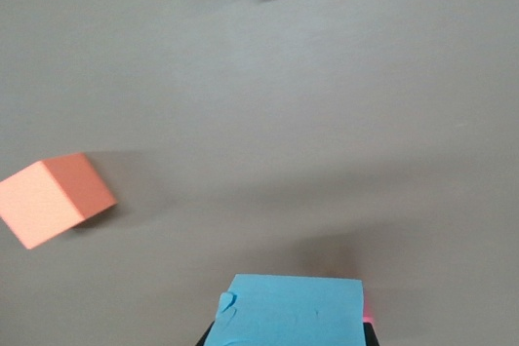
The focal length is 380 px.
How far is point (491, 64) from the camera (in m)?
0.367
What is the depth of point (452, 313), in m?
0.436
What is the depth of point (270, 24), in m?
0.351
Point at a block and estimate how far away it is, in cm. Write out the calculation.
Location: (57, 193)
Endpoints: (34, 164), (68, 228)
Size in pixels = sqrt((68 - 34)^2 + (228 - 164)^2) = 72 px
Real size ≈ 6.1 cm
Depth = focal length * real size / size in pixels = 380 * 6.1 / 72 = 32.2 cm
